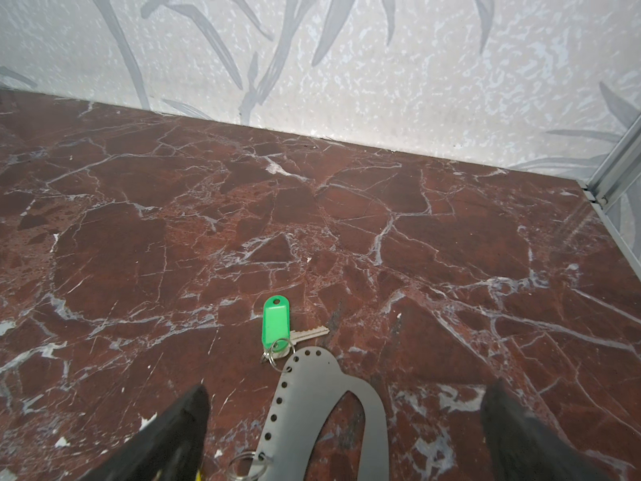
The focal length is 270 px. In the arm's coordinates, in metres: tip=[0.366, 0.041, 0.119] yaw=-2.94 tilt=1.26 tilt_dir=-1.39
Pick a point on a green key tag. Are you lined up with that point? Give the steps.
Green key tag: pixel (275, 325)
Going straight down, the gripper lands at: (331, 460)
Error right in the picture ~ -0.047 m
Error up in the picture ~ 0.084 m
Picture right, in the arm's axes = (cos(yaw), sin(yaw)) = (cos(-2.94), sin(-2.94)) = (-0.980, -0.200)
Picture up, in the arm's axes = (-sin(yaw), cos(yaw)) = (0.200, -0.980)
Move = error right * picture right + error up * picture up = -0.047 * (-0.980, -0.200) + 0.084 * (0.200, -0.980) = (0.063, -0.073) m
New position = tip + move = (0.366, 0.041) + (0.063, -0.073) = (0.429, -0.032) m
Length of the move = sqrt(0.063**2 + (-0.073)**2) = 0.096 m
Lined up (within 0.02 m)? 0.096 >= 0.02, so no
